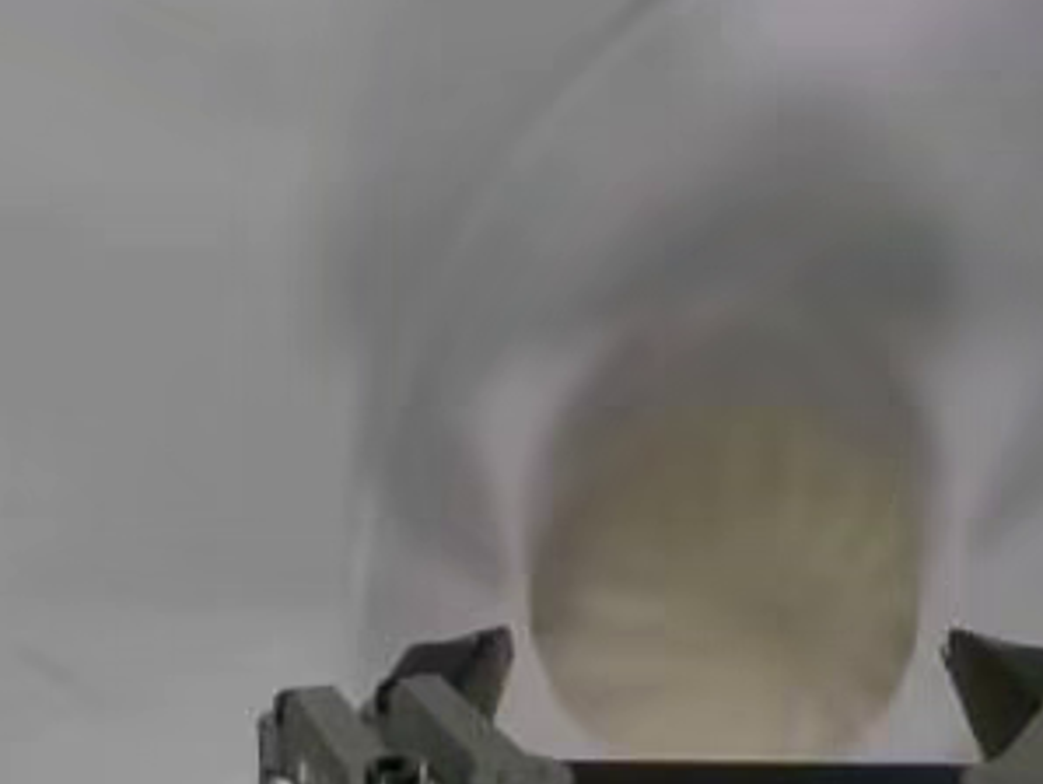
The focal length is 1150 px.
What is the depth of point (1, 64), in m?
0.251
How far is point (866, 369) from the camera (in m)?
0.249
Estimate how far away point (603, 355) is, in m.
0.243
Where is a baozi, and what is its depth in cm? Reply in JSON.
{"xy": [726, 558], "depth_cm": 25.1}
